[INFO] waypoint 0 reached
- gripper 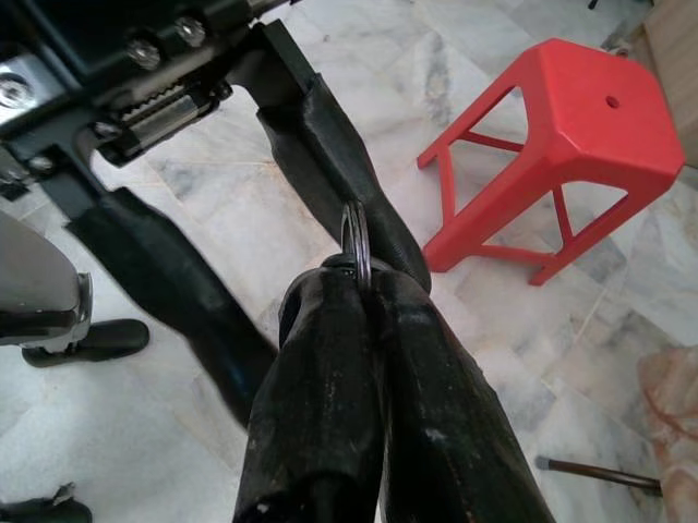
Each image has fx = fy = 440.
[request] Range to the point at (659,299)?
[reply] 116.2 cm.
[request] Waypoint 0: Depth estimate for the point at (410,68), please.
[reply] 125.3 cm.
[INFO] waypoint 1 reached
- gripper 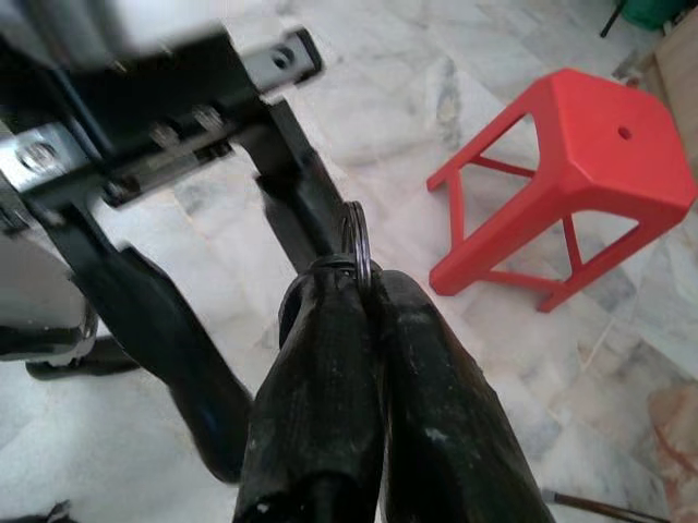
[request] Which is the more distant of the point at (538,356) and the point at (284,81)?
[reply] The point at (538,356).
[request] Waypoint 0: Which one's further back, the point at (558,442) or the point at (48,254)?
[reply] The point at (558,442).
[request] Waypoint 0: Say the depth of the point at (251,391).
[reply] 9.9 cm.
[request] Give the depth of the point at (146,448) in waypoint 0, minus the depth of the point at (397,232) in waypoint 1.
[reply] -32.5 cm.
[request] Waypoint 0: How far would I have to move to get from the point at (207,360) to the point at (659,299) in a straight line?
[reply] 137.0 cm.
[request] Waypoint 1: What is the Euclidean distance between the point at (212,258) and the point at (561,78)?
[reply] 73.5 cm.
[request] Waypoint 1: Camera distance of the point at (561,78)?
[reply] 76.6 cm.
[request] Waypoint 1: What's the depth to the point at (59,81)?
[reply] 9.7 cm.
